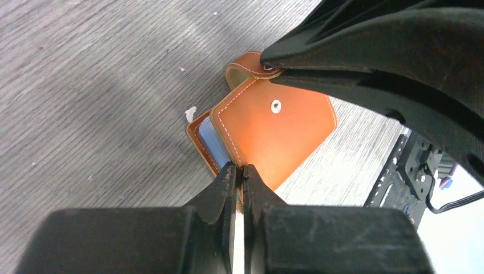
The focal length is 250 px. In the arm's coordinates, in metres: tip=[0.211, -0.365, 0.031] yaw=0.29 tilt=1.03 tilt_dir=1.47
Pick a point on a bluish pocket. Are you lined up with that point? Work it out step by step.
Bluish pocket: at (209, 138)
Going straight down, the gripper lands at: (224, 166)
Error right in the picture ≈ -0.017 m
Error up in the picture ≈ 0.018 m
Picture right, in the arm's axes = (cos(yaw), sin(yaw)) = (cos(0.29), sin(0.29)) = (0.958, 0.286)
Picture up, in the arm's axes = (-sin(yaw), cos(yaw)) = (-0.286, 0.958)
Move = error right · picture right + error up · picture up = -0.017 · (0.958, 0.286) + 0.018 · (-0.286, 0.958) = (-0.021, 0.012) m
New position = tip + move = (0.211, -0.365) + (-0.021, 0.012) = (0.190, -0.353) m
Length of the move = √((-0.021)² + 0.012²) = 0.024 m
Lined up (within 0.02 m)? 0.024 ≥ 0.02, so no
